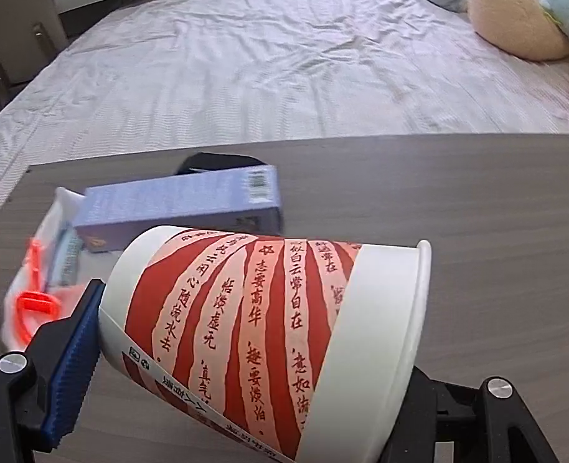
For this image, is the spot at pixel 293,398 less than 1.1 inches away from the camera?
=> Nope.
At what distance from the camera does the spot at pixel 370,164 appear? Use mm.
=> About 323 millimeters.
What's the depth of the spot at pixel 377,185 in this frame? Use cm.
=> About 30.5 centimeters.
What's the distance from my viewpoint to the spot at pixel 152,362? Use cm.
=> About 8.6 centimeters.
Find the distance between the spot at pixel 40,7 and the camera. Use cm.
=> About 90.6 centimeters.
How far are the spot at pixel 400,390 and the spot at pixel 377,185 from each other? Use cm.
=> About 25.2 centimeters.
